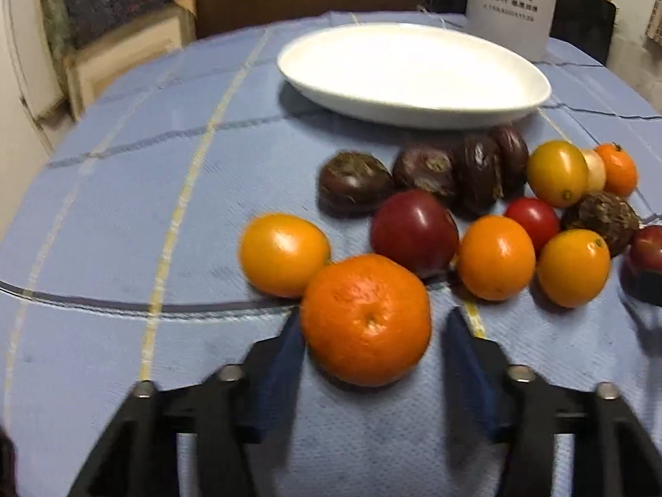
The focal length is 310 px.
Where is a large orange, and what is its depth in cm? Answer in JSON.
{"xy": [366, 319], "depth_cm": 9.2}
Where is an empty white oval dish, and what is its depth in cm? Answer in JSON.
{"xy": [430, 121], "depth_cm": 18.5}
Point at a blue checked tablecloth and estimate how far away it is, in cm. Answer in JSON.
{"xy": [130, 189], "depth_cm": 18.3}
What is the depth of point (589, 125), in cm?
25.7
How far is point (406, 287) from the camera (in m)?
0.101
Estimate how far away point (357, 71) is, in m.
0.283
